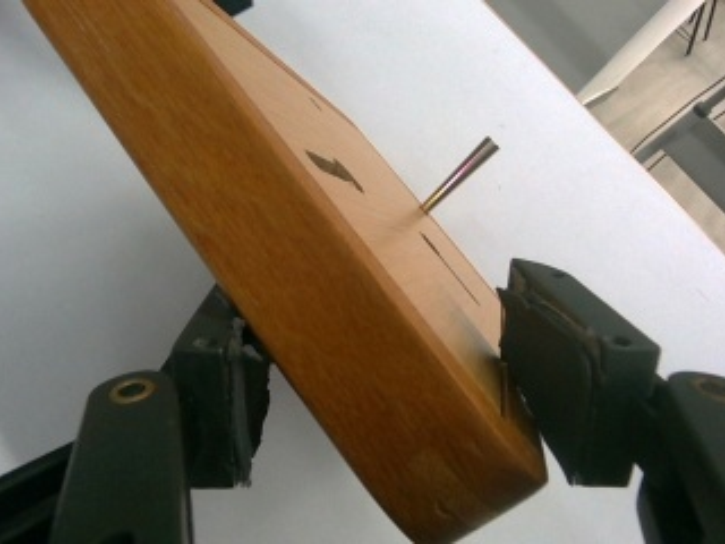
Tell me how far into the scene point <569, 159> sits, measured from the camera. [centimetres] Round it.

I'd say 36 centimetres.

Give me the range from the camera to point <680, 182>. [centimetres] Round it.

It's roughly 202 centimetres from the lens.

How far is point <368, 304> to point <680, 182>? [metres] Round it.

The distance is about 2.37 metres.

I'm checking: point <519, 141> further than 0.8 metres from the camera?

no

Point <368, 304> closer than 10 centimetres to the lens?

yes

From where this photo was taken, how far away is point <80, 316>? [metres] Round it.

Roughly 0.16 metres.

